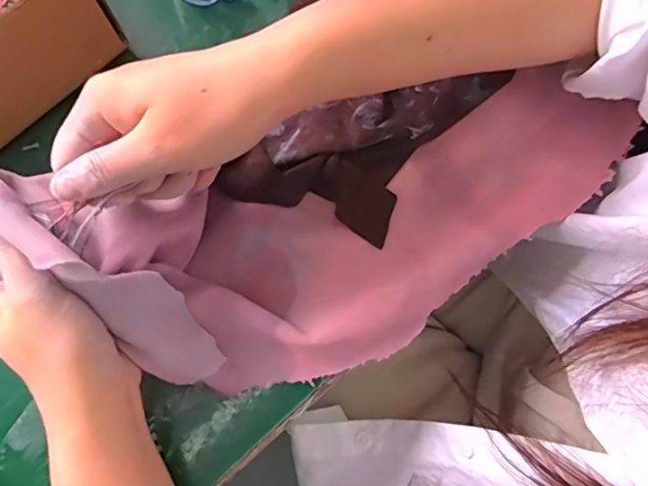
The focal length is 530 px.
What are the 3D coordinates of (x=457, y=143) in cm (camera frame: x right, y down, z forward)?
(8.2, -6.1, 33.2)

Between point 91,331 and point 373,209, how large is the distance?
0.169 m

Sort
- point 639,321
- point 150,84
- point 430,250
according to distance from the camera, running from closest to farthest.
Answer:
point 150,84 → point 639,321 → point 430,250

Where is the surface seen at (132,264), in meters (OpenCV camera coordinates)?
(-0.092, 0.010, 0.253)

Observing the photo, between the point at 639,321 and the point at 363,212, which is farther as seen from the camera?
the point at 363,212

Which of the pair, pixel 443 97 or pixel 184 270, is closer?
pixel 184 270

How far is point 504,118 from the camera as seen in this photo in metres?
0.333

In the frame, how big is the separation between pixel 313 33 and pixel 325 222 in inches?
4.85

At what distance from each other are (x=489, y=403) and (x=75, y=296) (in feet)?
1.149

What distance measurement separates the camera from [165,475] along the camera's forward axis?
10.78 inches

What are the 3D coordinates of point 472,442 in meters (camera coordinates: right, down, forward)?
(0.097, 0.130, 0.348)

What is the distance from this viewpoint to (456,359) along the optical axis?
0.481m

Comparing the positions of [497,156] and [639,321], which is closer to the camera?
[639,321]

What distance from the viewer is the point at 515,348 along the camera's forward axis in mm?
455

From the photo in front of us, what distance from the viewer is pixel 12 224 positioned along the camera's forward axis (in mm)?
218

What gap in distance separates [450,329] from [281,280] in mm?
269

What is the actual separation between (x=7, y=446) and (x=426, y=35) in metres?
0.307

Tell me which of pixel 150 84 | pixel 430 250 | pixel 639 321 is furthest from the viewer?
pixel 430 250

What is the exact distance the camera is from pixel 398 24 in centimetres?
23.3

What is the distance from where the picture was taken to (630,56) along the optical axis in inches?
9.90

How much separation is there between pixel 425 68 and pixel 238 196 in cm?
13.0

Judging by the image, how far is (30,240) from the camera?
0.717ft

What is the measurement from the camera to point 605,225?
0.302 meters
